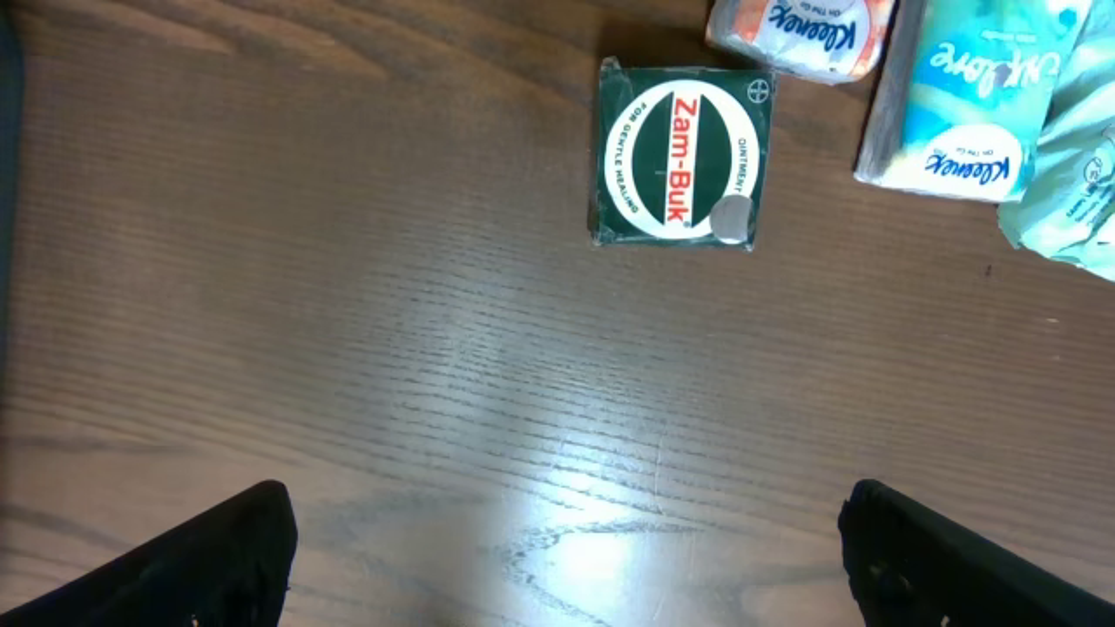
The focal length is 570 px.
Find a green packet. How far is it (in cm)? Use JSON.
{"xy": [683, 141], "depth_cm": 19.9}
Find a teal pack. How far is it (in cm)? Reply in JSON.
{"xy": [1054, 223], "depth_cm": 20.0}
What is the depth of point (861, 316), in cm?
24.0
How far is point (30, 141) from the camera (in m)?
0.23
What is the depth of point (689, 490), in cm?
26.6
